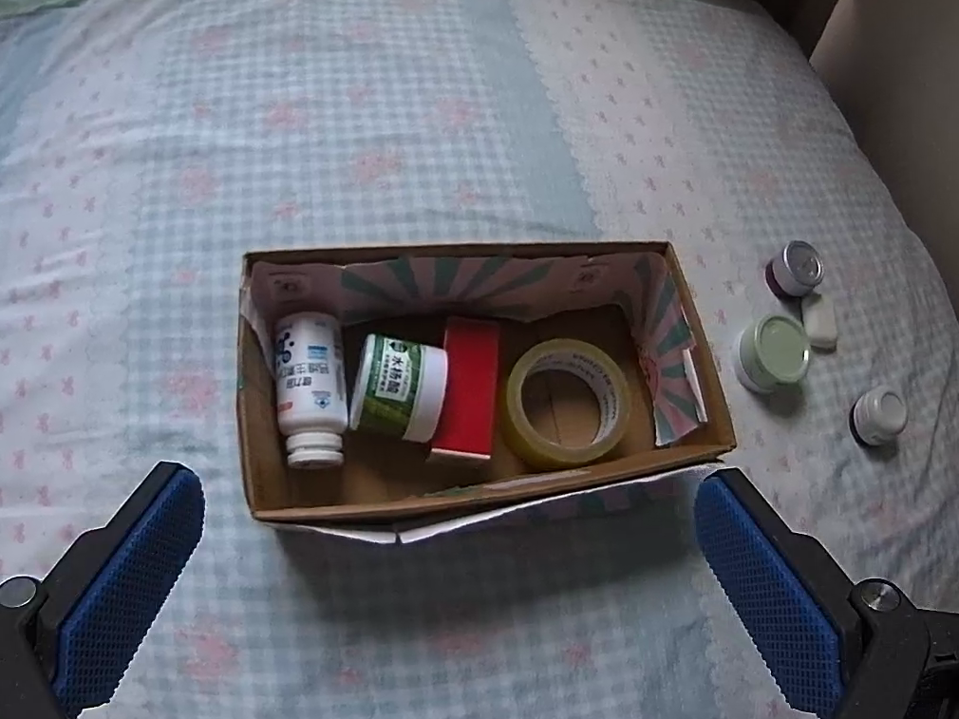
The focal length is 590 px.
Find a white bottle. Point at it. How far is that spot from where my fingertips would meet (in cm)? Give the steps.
Where the fingertips would meet: pixel (448, 457), depth: about 13.1 cm
White bottle: pixel (306, 342), depth: about 39.4 cm
Forward = object depth - fingertip depth = 39.4 - 13.1 = 26.3 cm
Right of the fingertips: about -9.9 cm
Down from the fingertips: about -0.9 cm
Total distance = sqrt(forward^2 + right^2 + down^2) = sqrt(26.3^2 + (-9.9)^2 + (-0.9)^2) = 28.1 cm
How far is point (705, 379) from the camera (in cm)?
38.4
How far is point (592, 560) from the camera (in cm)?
39.9
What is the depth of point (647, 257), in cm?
43.1
